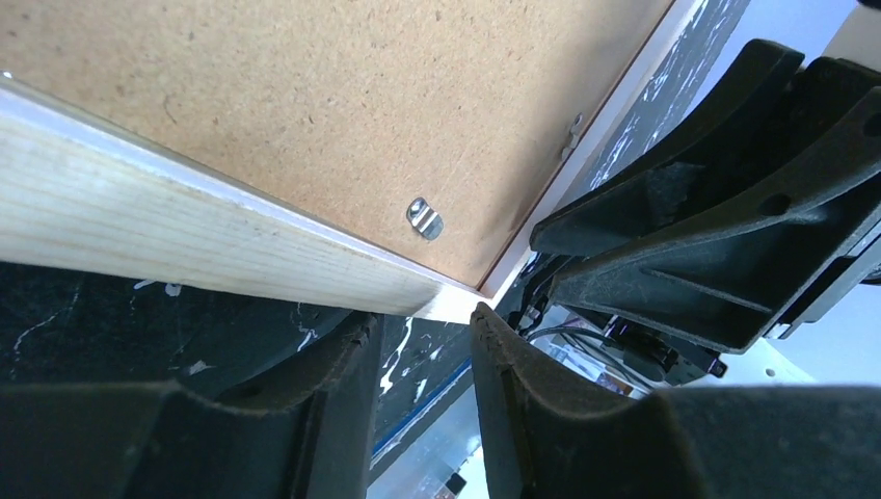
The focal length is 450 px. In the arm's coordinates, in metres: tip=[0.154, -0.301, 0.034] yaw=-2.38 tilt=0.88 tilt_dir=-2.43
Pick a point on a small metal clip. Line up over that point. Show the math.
Small metal clip: at (423, 217)
Spot straight below the gripper: (416, 301)
Gap right in the image ≈ 0.012 m
Gap up in the image ≈ 0.026 m
Image right, in the arm's axes = (cos(yaw), sin(yaw)) = (cos(-2.38), sin(-2.38)) = (-0.724, -0.690)
Image up, in the arm's axes = (-sin(yaw), cos(yaw)) = (0.690, -0.724)
Move = gap right × image right + gap up × image up = 0.012 × (-0.724, -0.690) + 0.026 × (0.690, -0.724) = (0.009, -0.027) m
Target = tip + move = (0.154, -0.301) + (0.009, -0.027) = (0.163, -0.328) m
Distance to move = √(0.009² + (-0.027)²) = 0.028 m
Lined up already (within 0.02 m)? 0.028 ≥ 0.02, so no
